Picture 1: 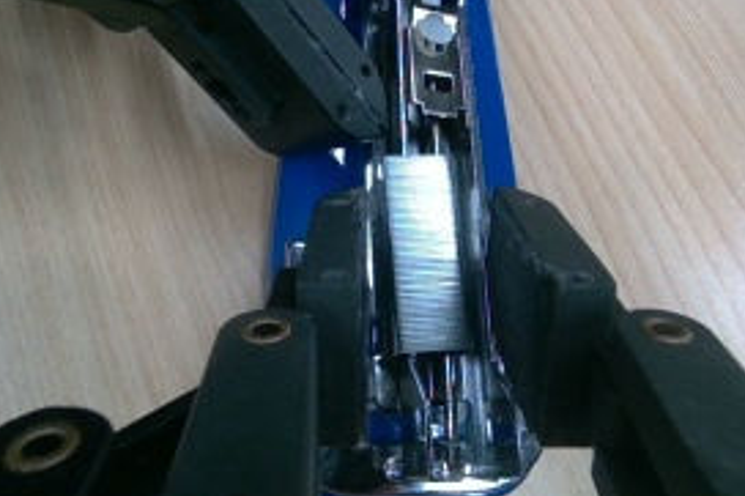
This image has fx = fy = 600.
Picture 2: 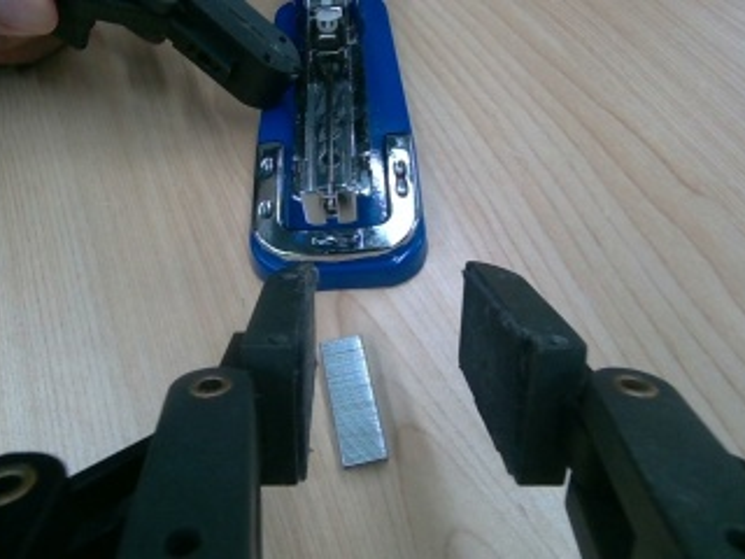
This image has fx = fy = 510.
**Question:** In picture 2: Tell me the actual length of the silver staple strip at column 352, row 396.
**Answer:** Around 36 mm long.

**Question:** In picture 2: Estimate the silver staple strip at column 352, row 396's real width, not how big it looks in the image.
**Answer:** Around 13 mm, I'd say.

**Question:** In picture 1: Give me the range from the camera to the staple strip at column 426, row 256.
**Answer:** It's 90 mm away.

